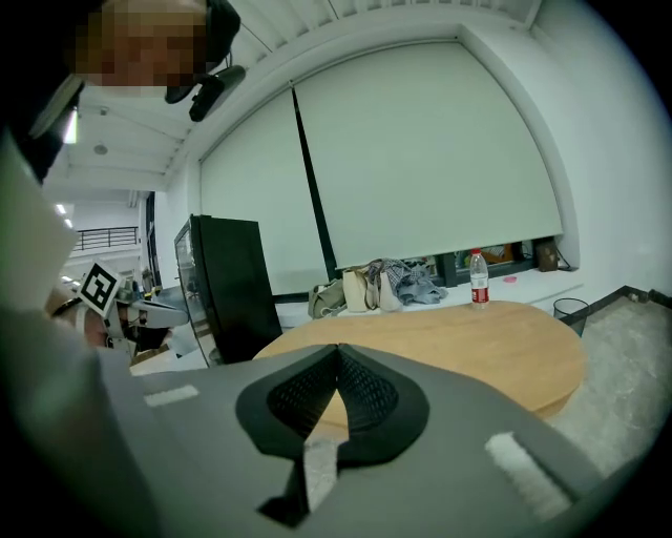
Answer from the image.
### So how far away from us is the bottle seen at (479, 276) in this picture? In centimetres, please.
43.1 centimeters.

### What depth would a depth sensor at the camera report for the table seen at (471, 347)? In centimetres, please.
30.5 centimeters.

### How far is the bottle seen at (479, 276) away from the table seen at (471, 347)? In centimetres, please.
25.3 centimeters.

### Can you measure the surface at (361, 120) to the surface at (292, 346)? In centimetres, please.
149.8 centimeters.

